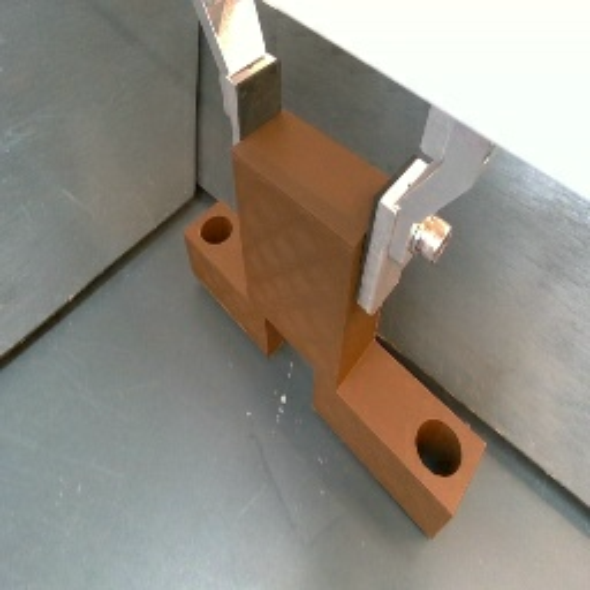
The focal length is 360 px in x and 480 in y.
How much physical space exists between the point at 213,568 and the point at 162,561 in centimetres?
2.4

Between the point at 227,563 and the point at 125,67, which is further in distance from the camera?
the point at 125,67

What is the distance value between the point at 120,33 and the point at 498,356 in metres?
0.290

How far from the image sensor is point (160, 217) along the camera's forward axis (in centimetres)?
26.9

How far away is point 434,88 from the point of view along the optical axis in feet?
0.229

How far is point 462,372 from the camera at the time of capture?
0.640 feet

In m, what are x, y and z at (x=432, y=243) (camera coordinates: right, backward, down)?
(0.044, -0.111, -0.013)

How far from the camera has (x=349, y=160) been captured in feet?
0.480

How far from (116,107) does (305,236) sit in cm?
18.9

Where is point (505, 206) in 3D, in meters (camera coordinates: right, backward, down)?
(0.113, -0.186, -0.036)

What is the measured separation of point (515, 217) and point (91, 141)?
26.1 centimetres

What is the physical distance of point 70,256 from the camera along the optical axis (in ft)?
0.767

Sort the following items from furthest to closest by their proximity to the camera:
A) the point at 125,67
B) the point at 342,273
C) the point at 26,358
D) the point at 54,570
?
the point at 125,67 > the point at 26,358 > the point at 54,570 > the point at 342,273

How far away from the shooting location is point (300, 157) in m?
0.148

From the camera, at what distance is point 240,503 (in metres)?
0.176

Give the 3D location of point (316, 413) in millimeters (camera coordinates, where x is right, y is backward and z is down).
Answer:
(16, -198, 48)

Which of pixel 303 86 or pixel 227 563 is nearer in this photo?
pixel 227 563

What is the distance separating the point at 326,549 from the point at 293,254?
0.102 metres

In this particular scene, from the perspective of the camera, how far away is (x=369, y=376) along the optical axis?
18.6cm

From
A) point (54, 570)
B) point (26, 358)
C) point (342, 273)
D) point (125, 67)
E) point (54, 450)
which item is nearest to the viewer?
point (342, 273)

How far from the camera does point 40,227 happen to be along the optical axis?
22.5 cm

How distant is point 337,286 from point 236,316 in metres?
0.097
